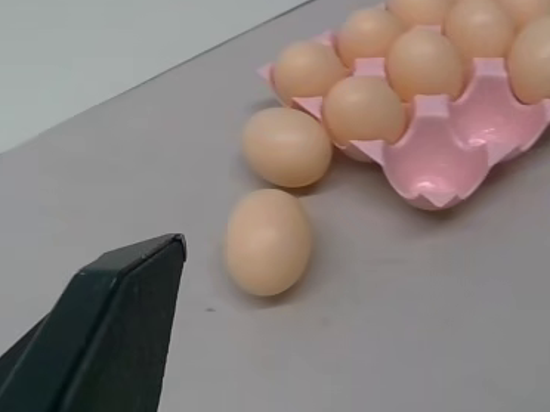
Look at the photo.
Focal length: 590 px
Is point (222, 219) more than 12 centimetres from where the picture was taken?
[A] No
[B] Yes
B
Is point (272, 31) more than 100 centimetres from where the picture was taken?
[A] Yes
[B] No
B
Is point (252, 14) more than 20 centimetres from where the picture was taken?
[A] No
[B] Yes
B
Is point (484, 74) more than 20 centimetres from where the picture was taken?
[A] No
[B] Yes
B
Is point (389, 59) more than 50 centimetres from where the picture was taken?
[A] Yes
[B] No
B
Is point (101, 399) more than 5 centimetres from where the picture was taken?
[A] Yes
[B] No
A
